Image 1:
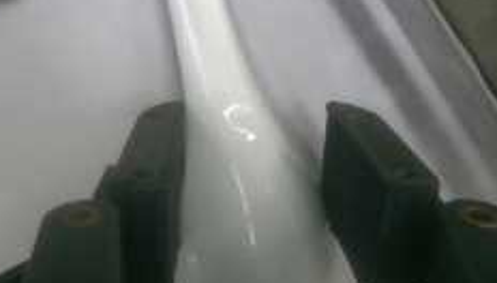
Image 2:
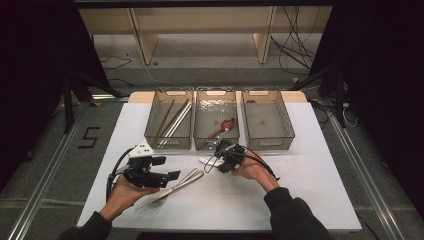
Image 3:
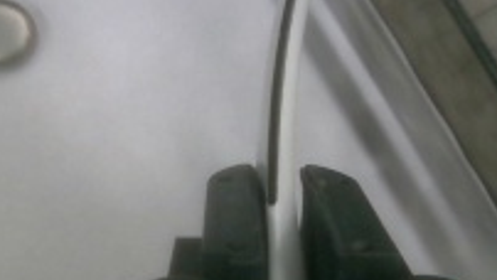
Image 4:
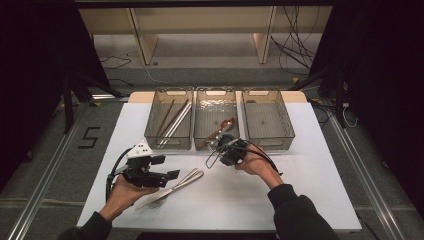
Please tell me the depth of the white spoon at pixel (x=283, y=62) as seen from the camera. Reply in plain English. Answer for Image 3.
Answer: Estimated at 9.7 centimeters.
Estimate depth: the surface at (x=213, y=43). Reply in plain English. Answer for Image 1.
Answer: Approximately 9.9 centimeters.
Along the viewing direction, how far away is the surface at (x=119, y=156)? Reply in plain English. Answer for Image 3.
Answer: Maybe 13.7 centimeters.
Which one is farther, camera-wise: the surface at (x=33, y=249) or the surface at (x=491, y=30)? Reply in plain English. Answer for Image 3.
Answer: I think the surface at (x=491, y=30).
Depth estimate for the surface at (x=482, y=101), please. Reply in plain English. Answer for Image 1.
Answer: Looks like 12.3 centimeters.
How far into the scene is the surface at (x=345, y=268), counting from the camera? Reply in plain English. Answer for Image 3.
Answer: The camera is 7.1 centimeters from the surface at (x=345, y=268).
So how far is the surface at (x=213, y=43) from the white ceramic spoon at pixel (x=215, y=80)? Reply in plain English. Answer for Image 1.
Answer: That's roughly 0.8 centimeters.
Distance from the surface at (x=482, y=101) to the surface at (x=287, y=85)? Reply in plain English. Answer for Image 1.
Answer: It's about 5.1 centimeters.
